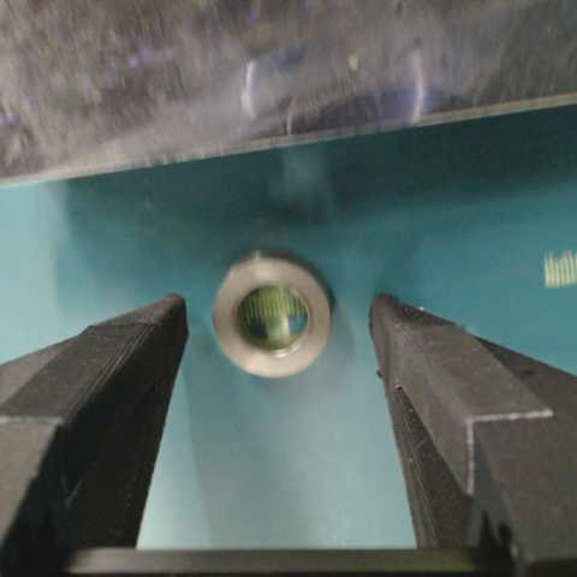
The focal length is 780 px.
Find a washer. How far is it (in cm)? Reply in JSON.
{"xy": [273, 315], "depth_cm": 17.2}
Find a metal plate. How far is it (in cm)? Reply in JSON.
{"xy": [301, 73], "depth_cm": 13.6}
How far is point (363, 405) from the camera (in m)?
0.179
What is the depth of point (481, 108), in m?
0.136
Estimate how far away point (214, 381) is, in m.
0.180
